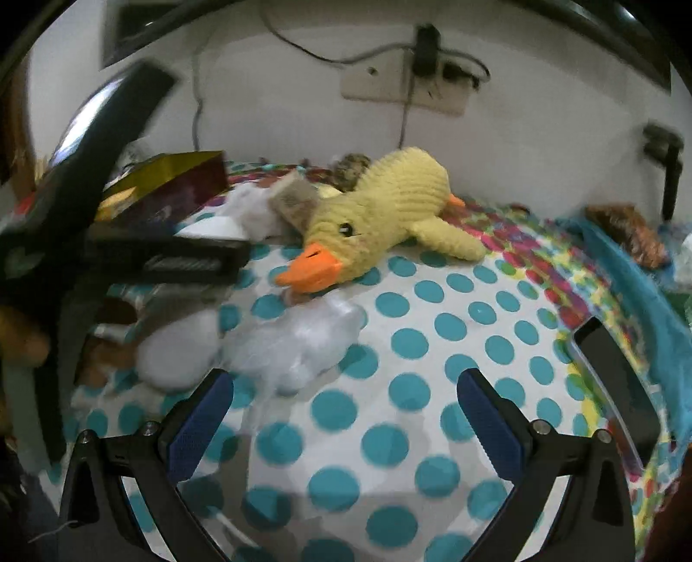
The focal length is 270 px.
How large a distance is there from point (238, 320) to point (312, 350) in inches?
2.94

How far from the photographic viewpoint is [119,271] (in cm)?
7.0

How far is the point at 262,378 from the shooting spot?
0.390 ft

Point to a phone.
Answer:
[619, 385]

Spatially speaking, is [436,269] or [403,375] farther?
[436,269]

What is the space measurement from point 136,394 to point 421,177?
27.3cm

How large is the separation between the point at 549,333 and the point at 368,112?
34.9 centimetres

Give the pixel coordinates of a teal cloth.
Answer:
(640, 277)

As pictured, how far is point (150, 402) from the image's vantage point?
12.2 cm

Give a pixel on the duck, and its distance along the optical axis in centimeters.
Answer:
[381,208], 18.1 centimeters

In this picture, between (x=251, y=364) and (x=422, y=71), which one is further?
(x=422, y=71)

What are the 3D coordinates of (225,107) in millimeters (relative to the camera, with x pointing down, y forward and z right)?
(-328, 350, -211)

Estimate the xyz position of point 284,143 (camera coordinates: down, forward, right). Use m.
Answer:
(-0.247, 0.380, -0.100)

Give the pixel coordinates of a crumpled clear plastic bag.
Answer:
[303,342]

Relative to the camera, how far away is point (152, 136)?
1.364ft

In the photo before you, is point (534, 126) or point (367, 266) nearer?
point (367, 266)

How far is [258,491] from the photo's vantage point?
0.10m

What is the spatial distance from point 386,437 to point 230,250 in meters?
0.12

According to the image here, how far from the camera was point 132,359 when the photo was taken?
0.11 meters

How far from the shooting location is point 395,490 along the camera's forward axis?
0.10m

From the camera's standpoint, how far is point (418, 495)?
0.324ft
